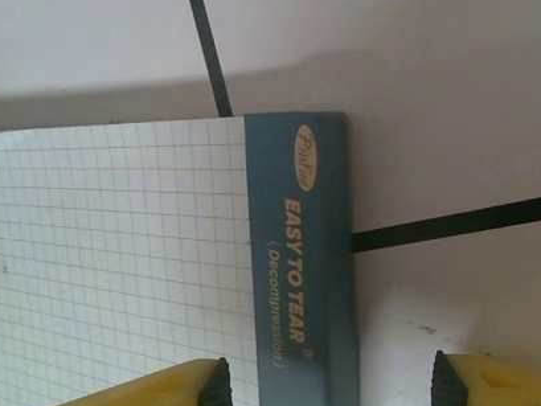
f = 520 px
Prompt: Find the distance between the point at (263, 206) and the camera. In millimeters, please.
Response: Approximately 104 mm.

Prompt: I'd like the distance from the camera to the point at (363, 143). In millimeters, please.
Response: About 103 mm from the camera.

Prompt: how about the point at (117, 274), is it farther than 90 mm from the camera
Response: Yes

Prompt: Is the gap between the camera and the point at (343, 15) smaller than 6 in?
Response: Yes

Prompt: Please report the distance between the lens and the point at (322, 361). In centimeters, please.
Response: Around 10.2 cm.

